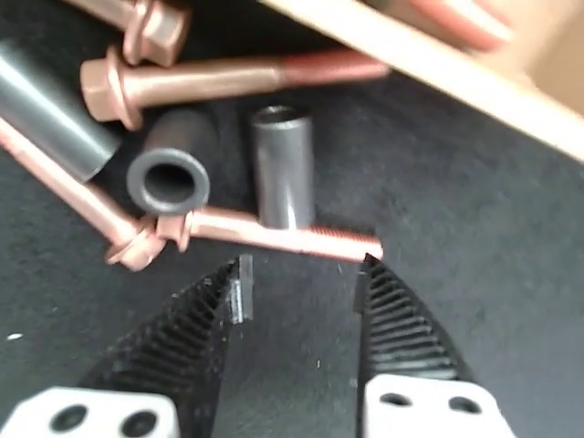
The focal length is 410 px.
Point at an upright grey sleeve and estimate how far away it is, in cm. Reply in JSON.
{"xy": [283, 169], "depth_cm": 13.8}
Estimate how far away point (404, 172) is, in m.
0.140
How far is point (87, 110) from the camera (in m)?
0.137
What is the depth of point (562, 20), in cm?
11.9
